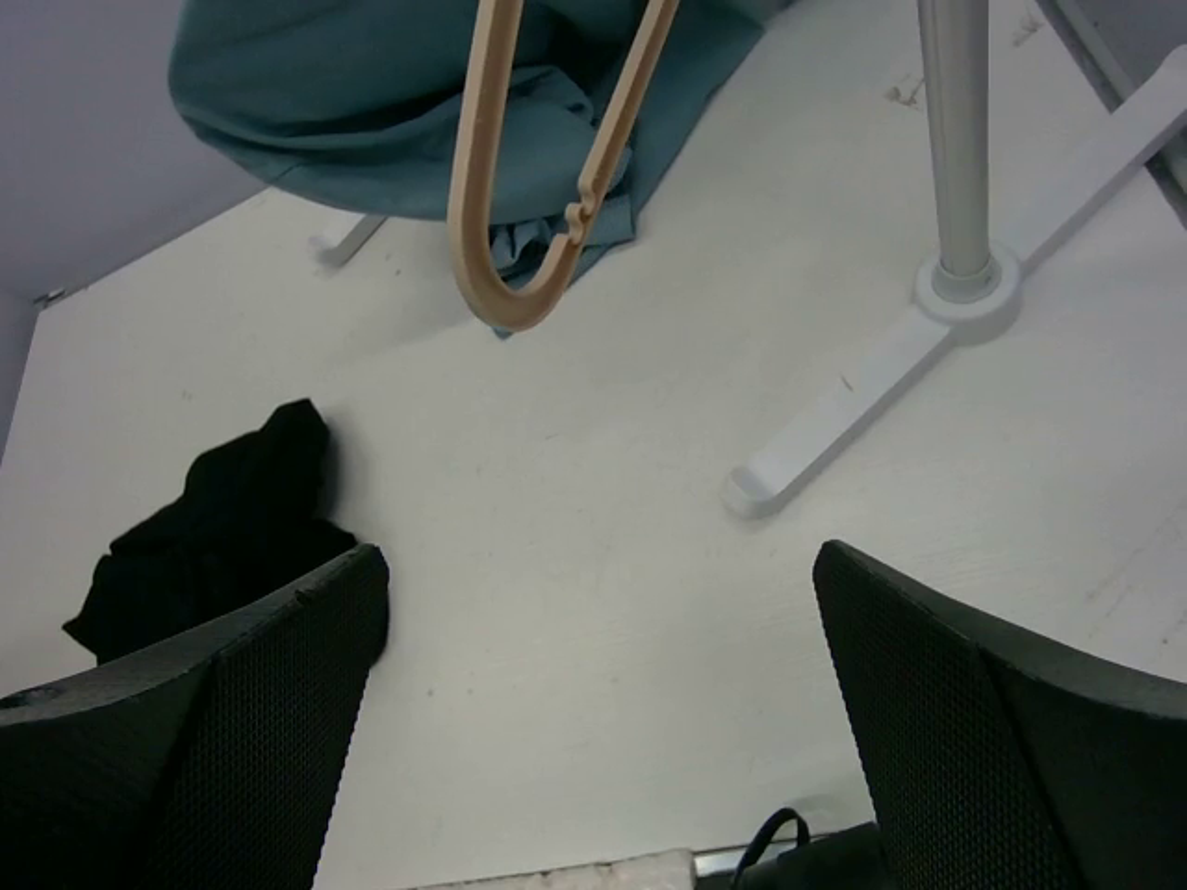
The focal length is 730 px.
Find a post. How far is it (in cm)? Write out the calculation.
Location: (954, 156)
Edge pixels: (931, 151), (986, 150)
Size in the image = √((986 − 931)² + (151 − 150)²) = 55 px
Actual size ≈ 2.3 cm
Distance from the camera = focal length × actual size / size in the image = 730 × 2.3 / 55 = 30.5 cm
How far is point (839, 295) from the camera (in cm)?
47.5
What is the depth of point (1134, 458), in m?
0.372
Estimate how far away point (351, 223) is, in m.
0.686
